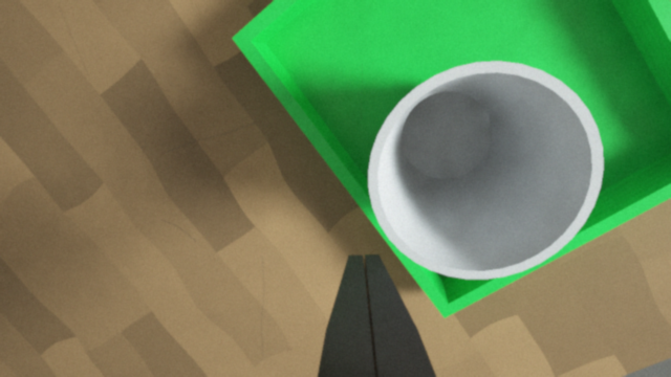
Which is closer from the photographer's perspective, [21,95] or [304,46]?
[304,46]

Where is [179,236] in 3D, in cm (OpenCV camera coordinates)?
(-8.9, 2.7, 23.3)

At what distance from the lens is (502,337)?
0.749ft

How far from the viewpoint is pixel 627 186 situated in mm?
185

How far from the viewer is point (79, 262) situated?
24.6cm

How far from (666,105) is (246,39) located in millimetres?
187

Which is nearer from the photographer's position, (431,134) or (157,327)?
(431,134)

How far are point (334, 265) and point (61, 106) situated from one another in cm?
17.1

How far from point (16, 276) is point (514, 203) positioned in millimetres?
291

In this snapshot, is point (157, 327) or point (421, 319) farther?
point (157, 327)

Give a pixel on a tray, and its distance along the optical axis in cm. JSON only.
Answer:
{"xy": [415, 41], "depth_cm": 18.5}

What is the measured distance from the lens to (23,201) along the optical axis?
9.35 inches

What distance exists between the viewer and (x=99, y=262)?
0.802 ft

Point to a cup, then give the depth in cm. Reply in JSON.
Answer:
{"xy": [485, 170], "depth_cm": 18.5}

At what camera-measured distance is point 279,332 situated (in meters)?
0.245

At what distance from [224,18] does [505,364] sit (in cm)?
24.1

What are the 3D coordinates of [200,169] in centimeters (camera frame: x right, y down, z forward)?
(-7.3, -1.0, 21.9)

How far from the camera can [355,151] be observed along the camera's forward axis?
20.3 centimetres

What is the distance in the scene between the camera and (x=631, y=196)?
17.8cm
